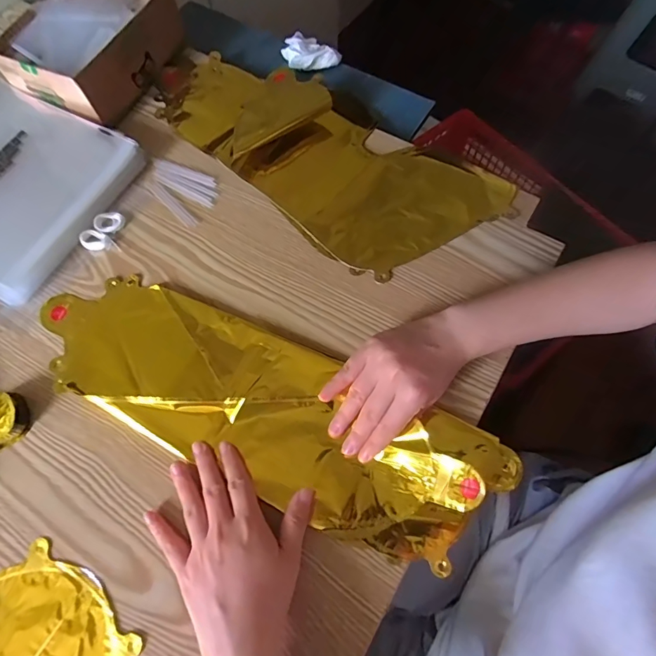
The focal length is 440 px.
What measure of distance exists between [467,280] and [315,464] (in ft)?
0.765

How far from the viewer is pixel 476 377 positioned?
0.400 m

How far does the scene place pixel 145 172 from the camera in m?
0.500

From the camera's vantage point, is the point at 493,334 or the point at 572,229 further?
the point at 572,229

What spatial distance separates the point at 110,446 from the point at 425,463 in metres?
0.272

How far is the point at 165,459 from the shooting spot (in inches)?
14.82

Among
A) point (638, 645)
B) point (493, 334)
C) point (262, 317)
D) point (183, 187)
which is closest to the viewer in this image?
point (638, 645)

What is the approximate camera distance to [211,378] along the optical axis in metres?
0.400

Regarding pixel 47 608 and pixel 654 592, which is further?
pixel 47 608

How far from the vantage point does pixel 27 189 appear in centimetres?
47.1

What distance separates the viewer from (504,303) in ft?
1.235

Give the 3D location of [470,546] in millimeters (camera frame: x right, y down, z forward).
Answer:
(141, 215, 429)

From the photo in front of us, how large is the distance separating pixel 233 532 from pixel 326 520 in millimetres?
75

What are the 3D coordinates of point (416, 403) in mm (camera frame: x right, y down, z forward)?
(69, 59, 340)

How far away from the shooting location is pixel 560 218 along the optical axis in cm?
75.8

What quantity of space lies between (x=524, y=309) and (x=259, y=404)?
0.246 m

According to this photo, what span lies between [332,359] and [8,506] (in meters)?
0.301

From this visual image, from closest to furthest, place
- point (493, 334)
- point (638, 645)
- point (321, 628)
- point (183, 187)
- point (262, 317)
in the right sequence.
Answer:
point (638, 645)
point (321, 628)
point (493, 334)
point (262, 317)
point (183, 187)

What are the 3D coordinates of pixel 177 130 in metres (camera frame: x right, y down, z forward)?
(-0.181, -0.237, 0.524)

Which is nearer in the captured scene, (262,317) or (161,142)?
(262,317)

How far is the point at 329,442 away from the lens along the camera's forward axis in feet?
1.239

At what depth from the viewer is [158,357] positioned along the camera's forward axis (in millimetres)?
408

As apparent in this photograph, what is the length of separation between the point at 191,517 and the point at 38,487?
14.2 centimetres
